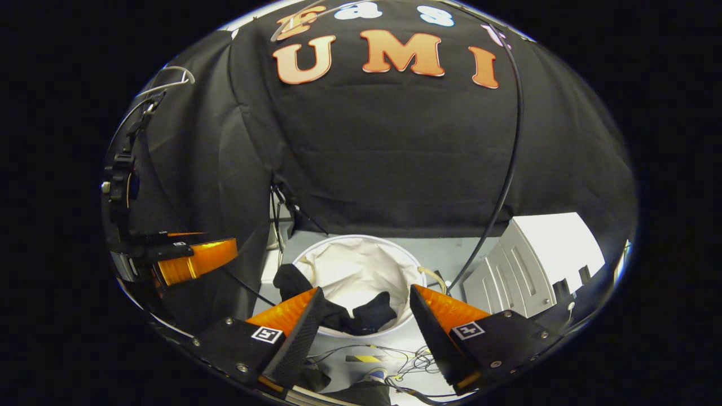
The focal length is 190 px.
Which of the round white laundry hamper at (361, 270) and the pale grey floor at (462, 248) is the camera farther from?
A) the round white laundry hamper
B) the pale grey floor
B) the pale grey floor
If you measured from the camera, how much farther would the spot at pixel (337, 162) be than the white ribbed panel at (507, 276)?
A) 92 cm
B) 46 cm
B) 46 cm
Depth estimate for the spot at pixel (372, 255), please.
A) 65 cm
B) 99 cm
A) 65 cm
